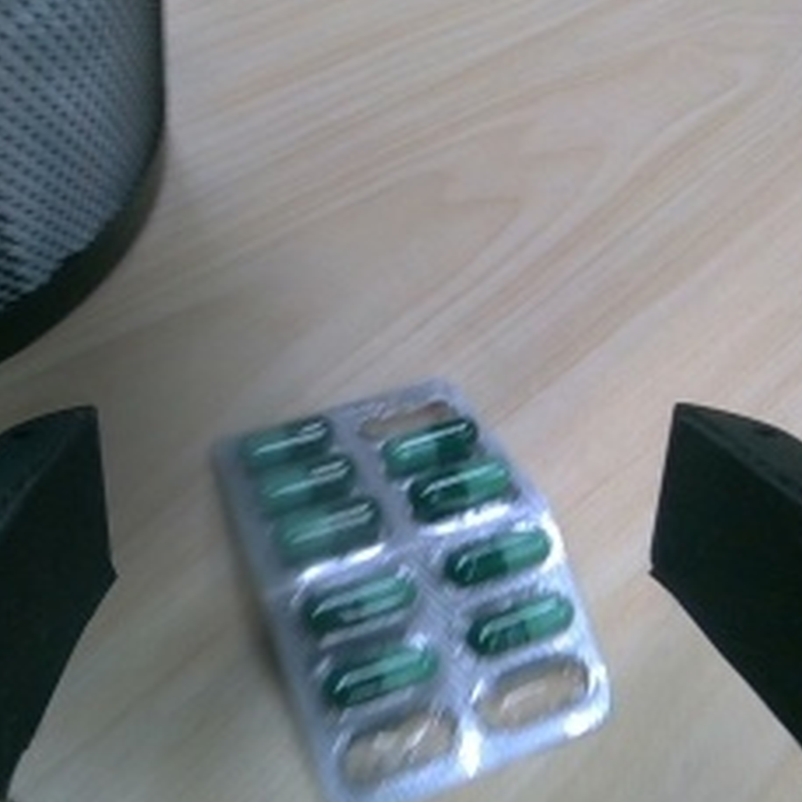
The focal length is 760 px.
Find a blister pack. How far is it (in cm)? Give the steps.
Pixel: (397, 537)
Endpoints: (354, 403), (477, 772)
Size in the image = √((477 − 354)² + (772 − 403)²) = 389 px
Actual size ≈ 8.1 cm
Depth = focal length × actual size / size in the image = 760 × 8.1 / 389 = 15.8 cm
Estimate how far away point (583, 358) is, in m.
0.193
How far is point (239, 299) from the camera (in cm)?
19.4
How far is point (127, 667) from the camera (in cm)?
14.5
